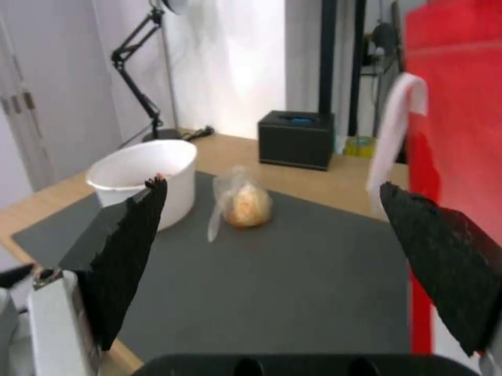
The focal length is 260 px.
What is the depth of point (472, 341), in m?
0.075
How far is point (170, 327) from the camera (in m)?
0.356
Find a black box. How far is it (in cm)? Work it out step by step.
Position in the image: (293, 139)
Edges: (258, 137), (333, 142)
Size in pixels = √((333 - 258)² + (142 - 137)²) = 75 px
Actual size ≈ 20.9 cm
Depth = focal length × actual size / size in pixels = 260 × 20.9 / 75 = 72.5 cm
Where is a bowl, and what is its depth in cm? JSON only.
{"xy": [117, 176], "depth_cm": 59.9}
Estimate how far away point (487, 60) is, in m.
0.134
